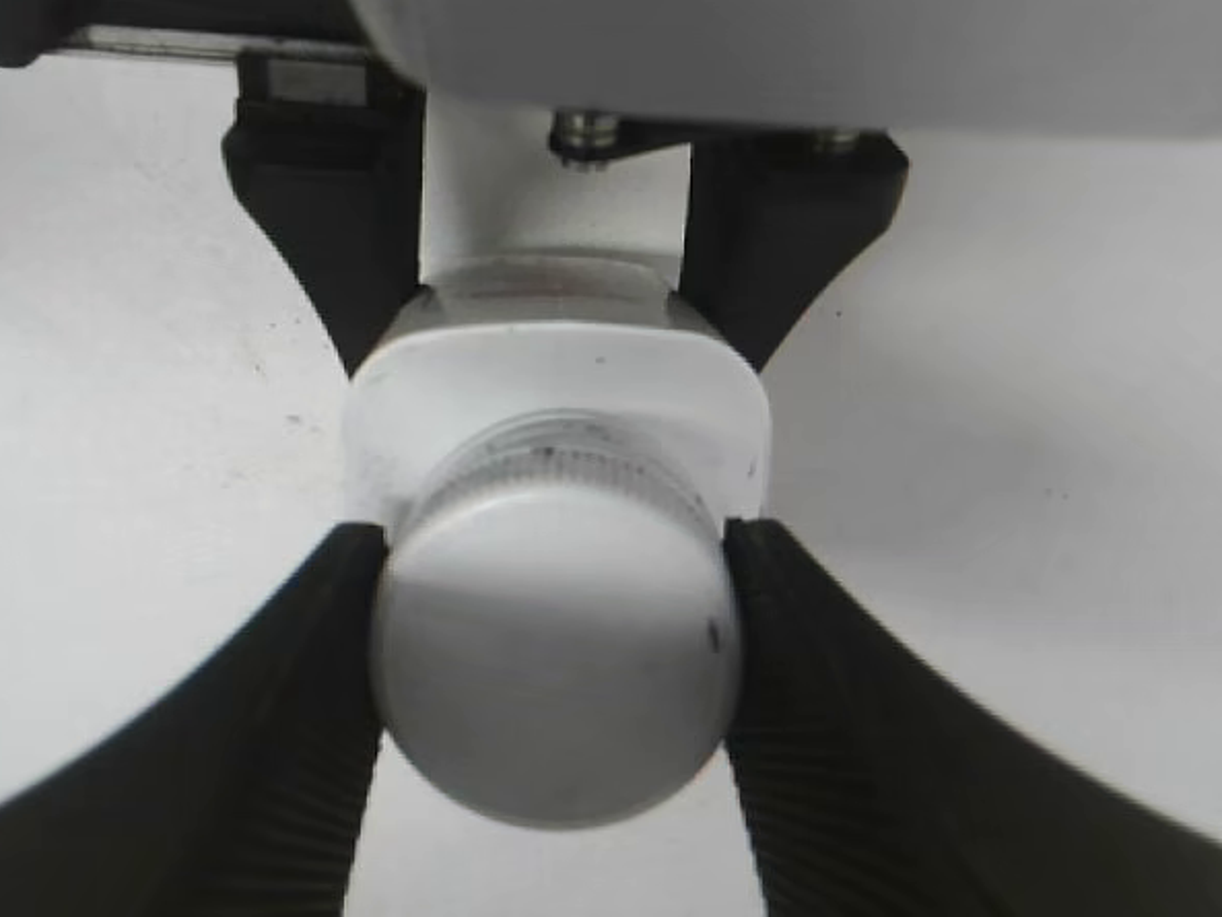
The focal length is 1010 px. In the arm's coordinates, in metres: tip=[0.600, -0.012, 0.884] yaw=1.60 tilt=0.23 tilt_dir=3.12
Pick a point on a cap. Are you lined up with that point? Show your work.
Cap: pixel (557, 681)
Spot straight below the gripper: (557, 597)
Error right in the picture ≈ -0.001 m
Error up in the picture ≈ -0.001 m
Picture right, in the arm's axes = (cos(yaw), sin(yaw)) = (cos(1.60), sin(1.60)) = (-0.029, 1.000)
Picture up, in the arm's axes = (-sin(yaw), cos(yaw)) = (-1.000, -0.029)
Move = error right × picture right + error up × picture up = -0.001 × (-0.029, 1.000) + (-0.001) × (-1.000, -0.029) = (0.001, -0.001) m
Target = tip + move = (0.600, -0.012) + (0.001, -0.001) = (0.601, -0.013) m
Length of the move = √(0.001² + (-0.001)²) = 0.001 m
Lined up (within 0.02 m)? 0.001 < 0.02, so yes
